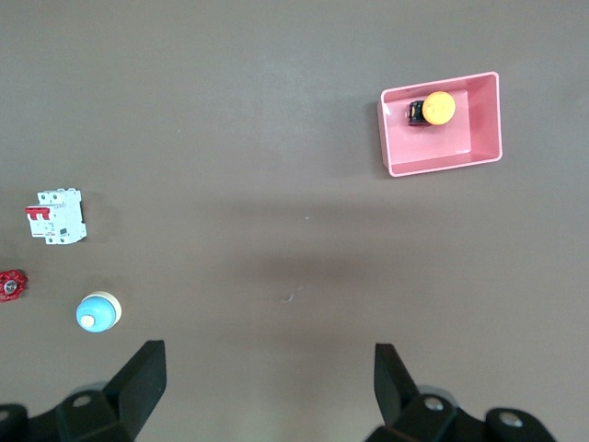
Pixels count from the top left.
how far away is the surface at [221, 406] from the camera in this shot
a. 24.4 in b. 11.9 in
a
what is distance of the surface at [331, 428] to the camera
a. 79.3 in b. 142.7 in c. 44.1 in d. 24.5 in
d
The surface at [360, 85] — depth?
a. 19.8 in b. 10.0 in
a
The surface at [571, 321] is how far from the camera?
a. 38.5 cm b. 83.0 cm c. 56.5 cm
c
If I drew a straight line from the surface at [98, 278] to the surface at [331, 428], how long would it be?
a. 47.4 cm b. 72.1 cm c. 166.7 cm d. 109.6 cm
a
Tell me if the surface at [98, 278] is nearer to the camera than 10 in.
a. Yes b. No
b
